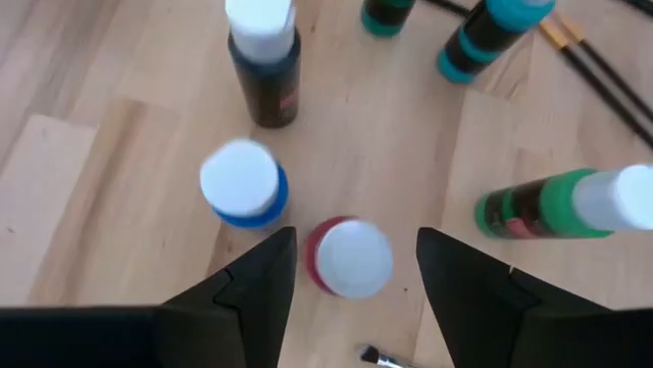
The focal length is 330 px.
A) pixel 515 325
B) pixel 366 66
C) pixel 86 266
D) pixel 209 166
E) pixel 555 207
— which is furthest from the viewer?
pixel 366 66

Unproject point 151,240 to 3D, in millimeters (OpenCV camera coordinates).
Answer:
(-107, 32, 197)

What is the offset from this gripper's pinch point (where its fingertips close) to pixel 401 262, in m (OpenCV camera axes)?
(0.036, 0.029, 0.103)

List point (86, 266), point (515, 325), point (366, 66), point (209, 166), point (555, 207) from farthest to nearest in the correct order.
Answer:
1. point (366, 66)
2. point (86, 266)
3. point (555, 207)
4. point (209, 166)
5. point (515, 325)

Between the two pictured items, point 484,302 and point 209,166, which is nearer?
point 484,302

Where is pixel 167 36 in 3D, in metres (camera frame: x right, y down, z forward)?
(-0.109, -0.101, 0.220)

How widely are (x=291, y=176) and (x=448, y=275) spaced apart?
0.471 feet

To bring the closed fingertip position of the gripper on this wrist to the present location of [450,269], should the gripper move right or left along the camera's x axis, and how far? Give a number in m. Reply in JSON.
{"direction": "right", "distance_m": 0.020}

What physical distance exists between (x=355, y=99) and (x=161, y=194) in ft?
0.460

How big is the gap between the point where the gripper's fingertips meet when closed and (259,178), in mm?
40

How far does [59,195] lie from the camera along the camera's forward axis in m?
0.195

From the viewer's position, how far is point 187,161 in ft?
0.681

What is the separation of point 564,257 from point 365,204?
0.476 feet

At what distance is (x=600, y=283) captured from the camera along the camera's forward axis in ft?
0.746

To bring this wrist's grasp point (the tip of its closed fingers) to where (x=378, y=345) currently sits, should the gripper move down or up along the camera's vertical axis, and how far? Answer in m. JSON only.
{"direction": "down", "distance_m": 0.078}

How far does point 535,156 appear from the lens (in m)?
0.238

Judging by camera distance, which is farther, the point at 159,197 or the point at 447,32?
the point at 447,32

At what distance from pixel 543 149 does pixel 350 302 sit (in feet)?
0.583

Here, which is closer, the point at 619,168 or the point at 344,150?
the point at 344,150

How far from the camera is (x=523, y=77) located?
0.816 ft

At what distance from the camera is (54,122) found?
20.2 centimetres

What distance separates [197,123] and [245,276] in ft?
0.548

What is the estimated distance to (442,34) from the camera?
24.6 centimetres

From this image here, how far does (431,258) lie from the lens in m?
0.094

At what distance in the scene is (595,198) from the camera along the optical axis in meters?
0.138

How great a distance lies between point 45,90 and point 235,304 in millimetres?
230

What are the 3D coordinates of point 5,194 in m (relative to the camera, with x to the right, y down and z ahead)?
(-0.190, 0.005, 0.192)
